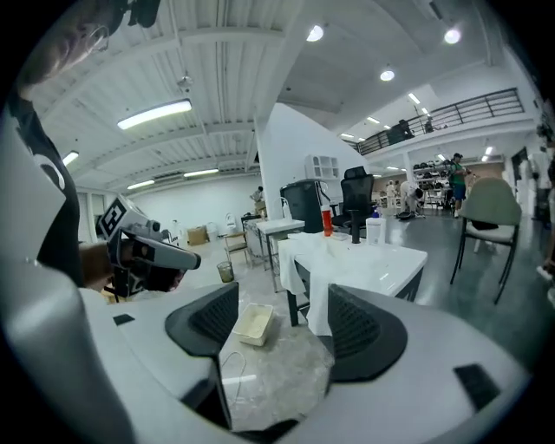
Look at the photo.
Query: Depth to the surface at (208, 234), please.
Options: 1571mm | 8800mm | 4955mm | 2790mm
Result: 4955mm
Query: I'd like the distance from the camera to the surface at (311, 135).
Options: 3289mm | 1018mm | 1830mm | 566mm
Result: 3289mm
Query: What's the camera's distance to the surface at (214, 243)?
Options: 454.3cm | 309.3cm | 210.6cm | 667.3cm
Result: 454.3cm
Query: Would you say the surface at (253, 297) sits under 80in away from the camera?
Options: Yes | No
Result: Yes
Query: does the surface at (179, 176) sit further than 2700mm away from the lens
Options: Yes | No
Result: Yes
